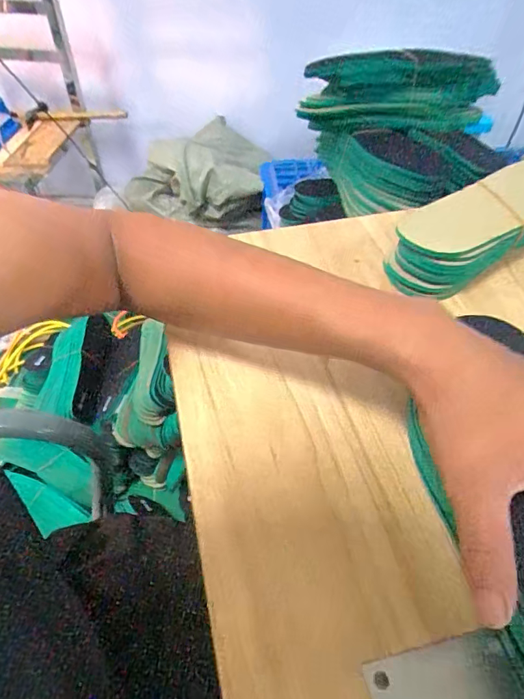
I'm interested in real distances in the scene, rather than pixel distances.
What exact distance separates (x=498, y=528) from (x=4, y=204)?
288mm

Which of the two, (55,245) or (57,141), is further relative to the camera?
(57,141)

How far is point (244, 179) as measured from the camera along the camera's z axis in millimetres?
1184

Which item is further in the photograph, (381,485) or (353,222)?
(353,222)

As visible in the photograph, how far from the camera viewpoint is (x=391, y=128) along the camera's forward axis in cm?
77.5

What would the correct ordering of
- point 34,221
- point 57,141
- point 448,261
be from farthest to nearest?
1. point 57,141
2. point 448,261
3. point 34,221

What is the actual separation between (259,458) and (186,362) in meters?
0.096

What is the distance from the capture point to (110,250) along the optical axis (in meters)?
0.284

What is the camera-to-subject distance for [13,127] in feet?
4.211

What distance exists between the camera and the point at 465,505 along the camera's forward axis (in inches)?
8.19

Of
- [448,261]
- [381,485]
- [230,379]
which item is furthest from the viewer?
[448,261]

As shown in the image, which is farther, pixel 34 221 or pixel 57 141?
pixel 57 141

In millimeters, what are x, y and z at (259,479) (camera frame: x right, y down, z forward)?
(-1, 83, 288)

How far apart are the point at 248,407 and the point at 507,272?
0.277 metres

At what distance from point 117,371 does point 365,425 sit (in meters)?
0.853

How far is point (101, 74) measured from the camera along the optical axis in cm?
176.0

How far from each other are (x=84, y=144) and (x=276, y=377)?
4.577 feet

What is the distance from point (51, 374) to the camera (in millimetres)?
1068

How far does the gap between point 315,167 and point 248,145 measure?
2.025 feet

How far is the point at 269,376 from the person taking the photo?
0.343m

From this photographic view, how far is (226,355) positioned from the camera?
0.355 meters

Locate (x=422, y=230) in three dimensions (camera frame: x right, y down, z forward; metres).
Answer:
(0.165, -0.122, 0.460)

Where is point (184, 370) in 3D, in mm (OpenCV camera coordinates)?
(-58, 15, 338)
